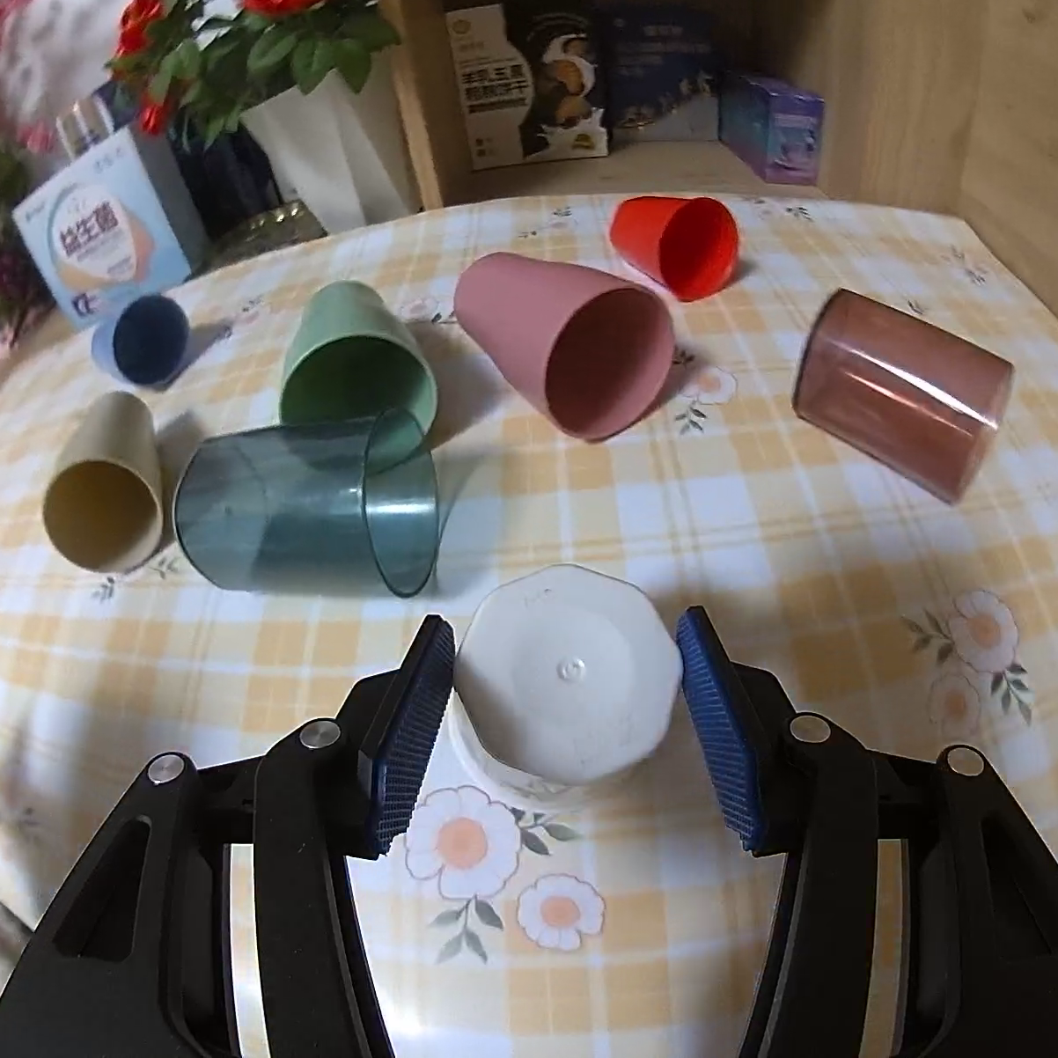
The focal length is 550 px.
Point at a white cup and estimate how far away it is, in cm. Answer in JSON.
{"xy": [567, 689], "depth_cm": 10.2}
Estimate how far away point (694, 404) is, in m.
0.256
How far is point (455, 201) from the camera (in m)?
0.483
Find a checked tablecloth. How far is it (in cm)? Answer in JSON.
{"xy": [747, 529], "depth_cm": 20.9}
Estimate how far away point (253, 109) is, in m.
0.328
